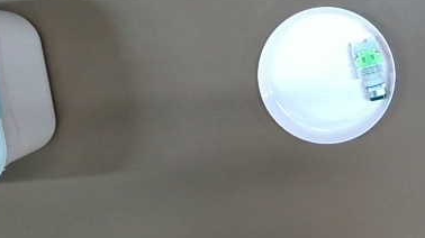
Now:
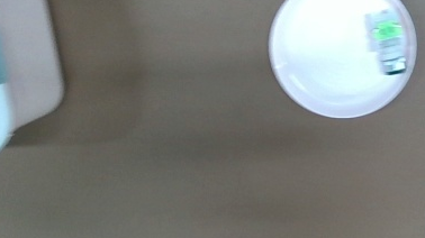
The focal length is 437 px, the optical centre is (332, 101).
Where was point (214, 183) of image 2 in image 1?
[205, 213]
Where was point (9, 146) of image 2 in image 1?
[0, 181]
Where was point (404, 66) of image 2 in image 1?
[385, 92]
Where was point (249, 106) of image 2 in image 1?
[237, 135]
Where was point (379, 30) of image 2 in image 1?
[361, 58]
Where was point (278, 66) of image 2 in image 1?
[265, 96]
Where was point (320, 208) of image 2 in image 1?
[311, 234]
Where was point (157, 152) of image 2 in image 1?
[149, 183]
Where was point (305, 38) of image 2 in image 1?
[290, 68]
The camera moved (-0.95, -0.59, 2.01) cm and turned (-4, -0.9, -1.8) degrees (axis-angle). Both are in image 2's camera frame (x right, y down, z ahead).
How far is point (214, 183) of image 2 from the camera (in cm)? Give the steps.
In image 1: (205, 213)
Lens distortion: small
Corrected for the turn = (205, 213) rotated by (4, 0.9, 1.8) degrees = (211, 177)
Shift in y = 177 - 183 = -6 px, too small to triangulate
Estimated depth: about 63.1 cm
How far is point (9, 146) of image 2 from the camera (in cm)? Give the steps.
In image 1: (0, 181)
Lens distortion: small
Corrected for the turn = (0, 181) rotated by (4, 0.9, 1.8) degrees = (12, 139)
Shift in y = 139 - 146 = -7 px, too small to triangulate
Estimated depth: about 63.8 cm
